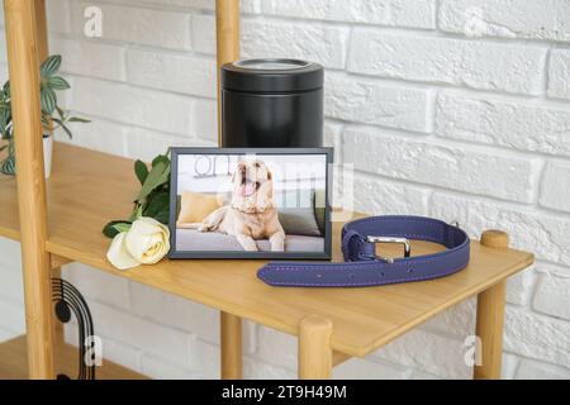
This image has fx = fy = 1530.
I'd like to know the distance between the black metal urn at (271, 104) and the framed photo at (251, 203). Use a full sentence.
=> From the black metal urn at (271, 104) to the framed photo at (251, 203) it is 0.16 m.
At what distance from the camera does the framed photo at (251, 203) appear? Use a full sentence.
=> The framed photo at (251, 203) has a depth from the camera of 2.02 m.
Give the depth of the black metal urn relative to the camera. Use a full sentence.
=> The black metal urn has a depth from the camera of 2.10 m.
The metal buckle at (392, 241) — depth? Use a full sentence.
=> The metal buckle at (392, 241) sits 2.00 m from the camera.
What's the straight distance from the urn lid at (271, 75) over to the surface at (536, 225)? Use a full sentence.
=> The real-world distance between the urn lid at (271, 75) and the surface at (536, 225) is approximately 0.43 m.
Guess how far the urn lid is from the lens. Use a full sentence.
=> The urn lid has a depth from the camera of 2.09 m.
